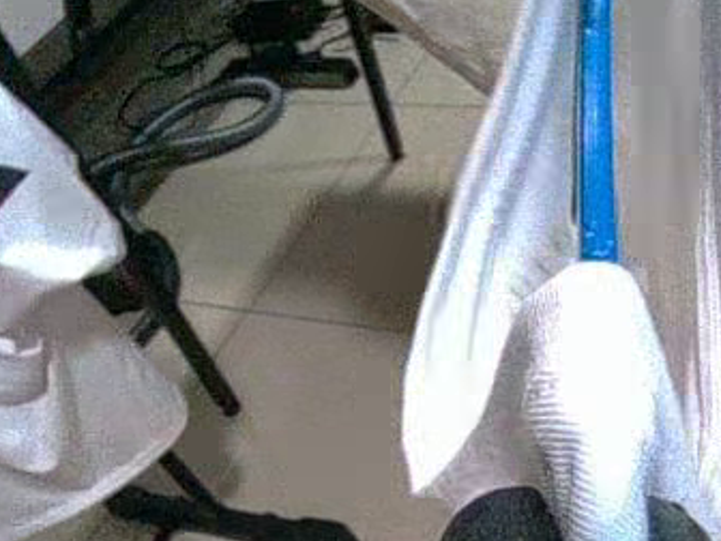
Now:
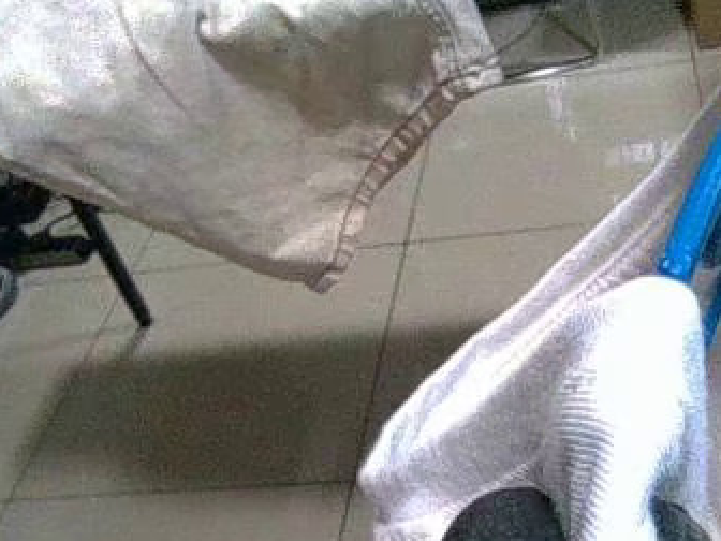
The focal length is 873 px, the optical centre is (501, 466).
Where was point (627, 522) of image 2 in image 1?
moved
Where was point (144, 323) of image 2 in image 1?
[396, 157]
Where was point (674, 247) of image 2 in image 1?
on the gripper
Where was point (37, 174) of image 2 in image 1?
out of view
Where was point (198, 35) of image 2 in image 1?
out of view
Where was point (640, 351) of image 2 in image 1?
moved
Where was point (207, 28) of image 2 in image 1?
out of view
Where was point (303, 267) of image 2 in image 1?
hidden
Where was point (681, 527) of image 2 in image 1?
on the gripper
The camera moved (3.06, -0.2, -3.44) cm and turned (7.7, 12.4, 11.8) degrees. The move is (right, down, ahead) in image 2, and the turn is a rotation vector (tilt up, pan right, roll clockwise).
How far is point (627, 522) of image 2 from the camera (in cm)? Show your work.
In image 1: it moved, so can't triangulate
Depth by eye: about 7.2 cm
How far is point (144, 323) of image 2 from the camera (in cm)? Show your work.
In image 1: (396, 157)
Lens distortion: small
Without the rotation = (396, 157) rotated by (-7.7, -12.4, -11.8) degrees = (153, 317)
Parallax in x = 153 - 144 = 9 px, too small to triangulate
Depth by eye: about 151.6 cm
